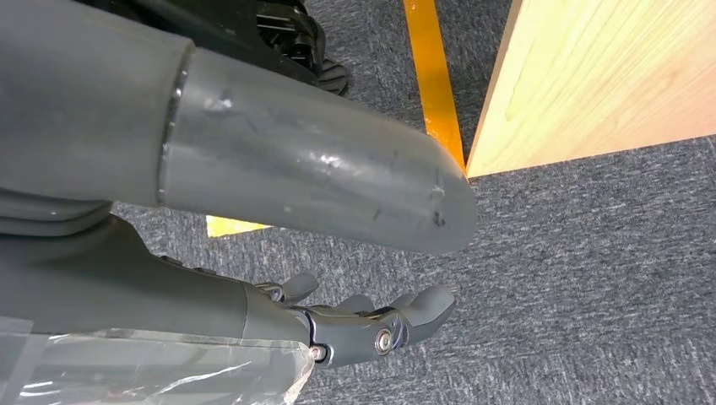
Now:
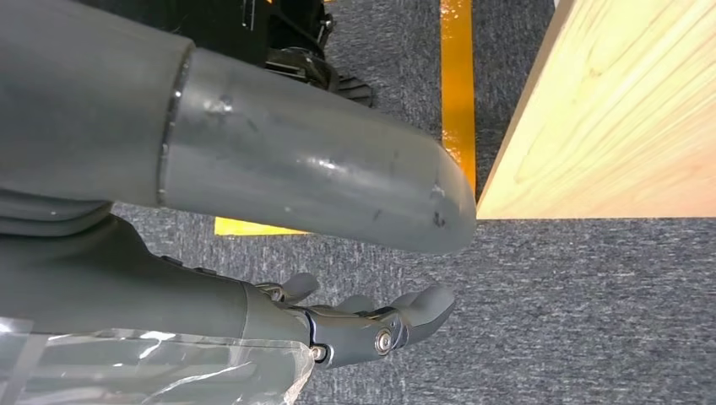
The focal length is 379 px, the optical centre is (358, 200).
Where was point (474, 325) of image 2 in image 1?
[482, 280]
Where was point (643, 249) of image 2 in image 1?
[630, 179]
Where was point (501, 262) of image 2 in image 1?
[498, 215]
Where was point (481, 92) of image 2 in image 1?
[453, 55]
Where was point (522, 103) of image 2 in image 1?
[512, 15]
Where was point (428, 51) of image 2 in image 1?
[394, 25]
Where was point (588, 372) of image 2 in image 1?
[598, 305]
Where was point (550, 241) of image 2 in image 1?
[542, 187]
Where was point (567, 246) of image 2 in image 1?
[559, 189]
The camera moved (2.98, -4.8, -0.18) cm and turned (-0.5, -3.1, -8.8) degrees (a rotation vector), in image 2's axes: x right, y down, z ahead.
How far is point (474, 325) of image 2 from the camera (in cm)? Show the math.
Same point in image 1: (482, 280)
Lens distortion: small
With the camera's turn undone = (482, 280) rotated by (0.5, 3.1, 8.8) degrees = (491, 298)
Parallax in y = 298 - 325 = -27 px
Pixels from centre = 298 - 200 = 98 px
Depth = (focal length · move down - pixels from centre · move ahead) / parallax = (379 · (-4.8) - 98 · (-0.18)) / (-27) = (-1819.2 - (-17.64)) / (-27) = -1801.56 / (-27) = 66.7 cm
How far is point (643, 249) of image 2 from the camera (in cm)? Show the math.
Same point in image 1: (630, 179)
Lens distortion: small
With the camera's turn undone = (630, 179) rotated by (0.5, 3.1, 8.8) degrees = (663, 220)
Parallax in y = 220 - 249 = -29 px
Pixels from centre = 220 - 200 = 20 px
Depth = (focal length · move down - pixels from centre · move ahead) / parallax = (379 · (-4.8) - 20 · (-0.18)) / (-29) = (-1819.2 - (-3.6)) / (-29) = -1815.6 / (-29) = 62.6 cm
